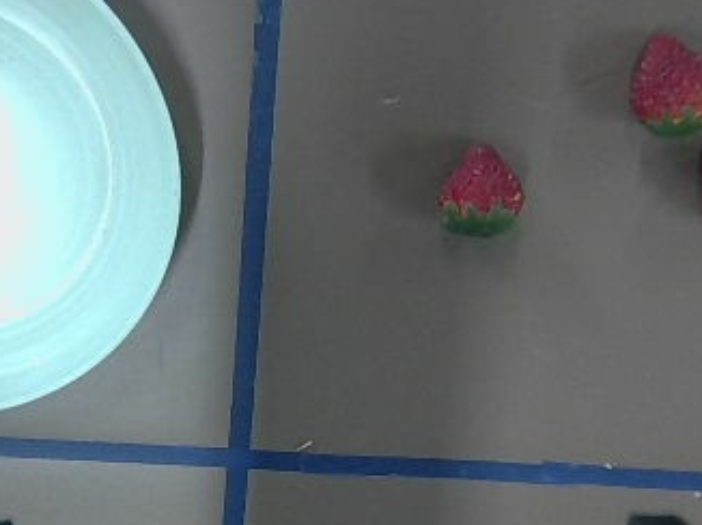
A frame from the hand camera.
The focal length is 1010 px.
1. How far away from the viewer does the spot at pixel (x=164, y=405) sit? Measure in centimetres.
approx. 43.8 centimetres
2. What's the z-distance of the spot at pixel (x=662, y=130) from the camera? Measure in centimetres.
approx. 40.1 centimetres
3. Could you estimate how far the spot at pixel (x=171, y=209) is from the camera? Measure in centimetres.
approx. 39.2 centimetres
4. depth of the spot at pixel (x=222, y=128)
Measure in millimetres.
approx. 404 millimetres
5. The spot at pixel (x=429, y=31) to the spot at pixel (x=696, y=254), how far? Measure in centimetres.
approx. 14.9 centimetres
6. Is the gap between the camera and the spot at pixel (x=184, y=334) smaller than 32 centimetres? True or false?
false
